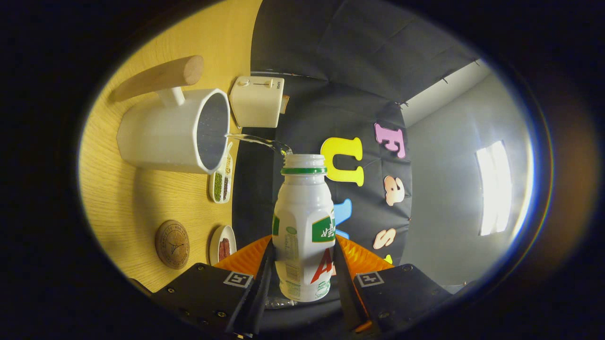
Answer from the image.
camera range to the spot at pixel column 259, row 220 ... 74.4 centimeters
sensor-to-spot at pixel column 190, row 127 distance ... 7.2 centimeters
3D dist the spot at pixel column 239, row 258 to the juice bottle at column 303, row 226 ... 5.7 centimeters
